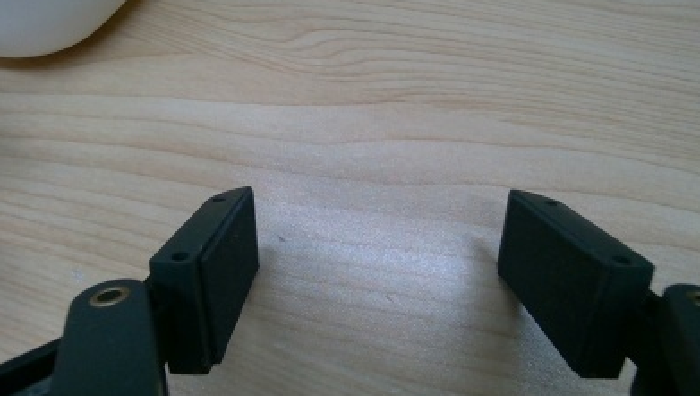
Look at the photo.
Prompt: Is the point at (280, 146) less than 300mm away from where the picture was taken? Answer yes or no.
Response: yes

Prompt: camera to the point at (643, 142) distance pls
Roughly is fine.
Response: The depth at the point at (643, 142) is 129mm.

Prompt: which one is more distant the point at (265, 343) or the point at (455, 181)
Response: Between the point at (265, 343) and the point at (455, 181), the object deeper in the scene is the point at (455, 181).

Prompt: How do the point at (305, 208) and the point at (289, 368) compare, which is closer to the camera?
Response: Of the point at (305, 208) and the point at (289, 368), nearest the camera position is the point at (289, 368).

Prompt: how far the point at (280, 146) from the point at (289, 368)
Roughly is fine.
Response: The point at (280, 146) and the point at (289, 368) sit about 66mm from each other.

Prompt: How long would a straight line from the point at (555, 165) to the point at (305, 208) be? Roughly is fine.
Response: The segment joining the point at (555, 165) and the point at (305, 208) has a length of 80mm.

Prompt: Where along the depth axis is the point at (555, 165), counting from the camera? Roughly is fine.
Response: The depth at the point at (555, 165) is 123mm.

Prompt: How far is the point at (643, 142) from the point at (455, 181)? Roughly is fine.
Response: A straight line from the point at (643, 142) to the point at (455, 181) would be 67mm long.

